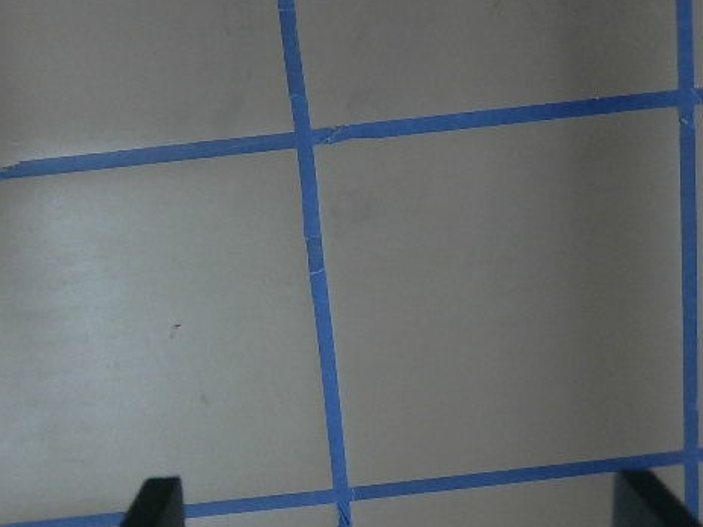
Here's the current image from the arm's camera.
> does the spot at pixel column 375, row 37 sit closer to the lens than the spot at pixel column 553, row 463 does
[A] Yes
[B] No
A
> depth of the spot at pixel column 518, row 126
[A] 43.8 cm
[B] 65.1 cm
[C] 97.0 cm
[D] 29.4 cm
A
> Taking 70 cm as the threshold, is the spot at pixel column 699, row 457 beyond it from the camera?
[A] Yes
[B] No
B
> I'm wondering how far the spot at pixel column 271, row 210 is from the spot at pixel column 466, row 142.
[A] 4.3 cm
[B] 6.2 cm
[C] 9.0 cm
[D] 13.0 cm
D
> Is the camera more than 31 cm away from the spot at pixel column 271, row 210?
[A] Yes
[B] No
A
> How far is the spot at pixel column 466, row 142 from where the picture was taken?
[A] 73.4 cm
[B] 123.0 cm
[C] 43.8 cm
C
